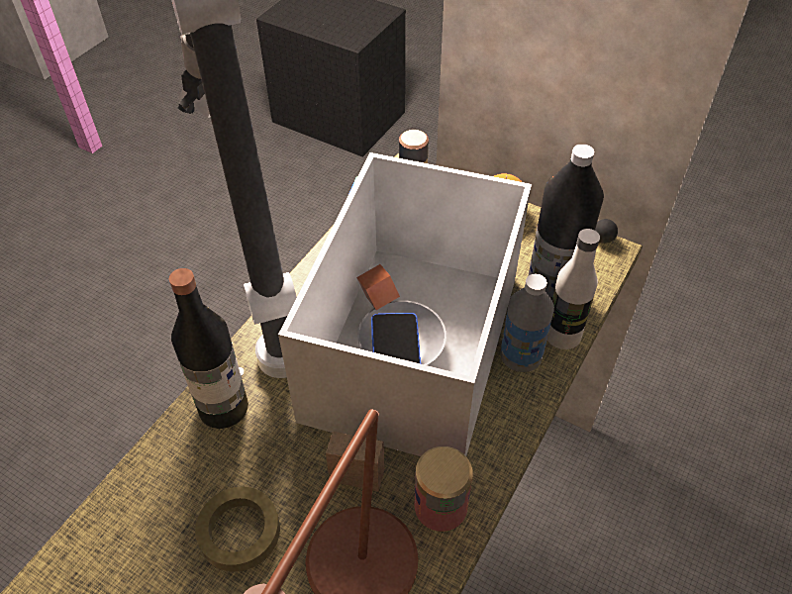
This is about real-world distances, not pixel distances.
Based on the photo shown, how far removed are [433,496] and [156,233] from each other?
205.1 cm

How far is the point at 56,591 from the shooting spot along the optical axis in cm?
101.4

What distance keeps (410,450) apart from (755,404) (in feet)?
5.14

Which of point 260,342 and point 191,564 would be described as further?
point 260,342

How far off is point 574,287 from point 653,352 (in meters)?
1.39

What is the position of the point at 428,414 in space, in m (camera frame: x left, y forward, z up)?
(-0.043, 1.043, -0.157)

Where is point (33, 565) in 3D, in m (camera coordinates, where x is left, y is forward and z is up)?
(0.484, 1.036, -0.358)

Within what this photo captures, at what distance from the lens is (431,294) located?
1332 mm

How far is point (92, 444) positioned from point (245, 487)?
1.32m

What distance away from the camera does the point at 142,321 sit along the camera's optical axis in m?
2.51

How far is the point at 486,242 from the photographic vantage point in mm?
1299

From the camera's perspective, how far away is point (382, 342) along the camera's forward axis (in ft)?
3.92

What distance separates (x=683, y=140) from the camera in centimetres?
144.7

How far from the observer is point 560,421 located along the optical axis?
7.428 feet

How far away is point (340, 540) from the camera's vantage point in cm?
103.9

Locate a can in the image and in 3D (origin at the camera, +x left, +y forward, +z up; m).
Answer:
(443, 488), at (-0.060, 0.986, -0.243)

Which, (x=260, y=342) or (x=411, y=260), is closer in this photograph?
(x=260, y=342)

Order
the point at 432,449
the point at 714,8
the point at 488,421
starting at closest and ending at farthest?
the point at 432,449 < the point at 488,421 < the point at 714,8
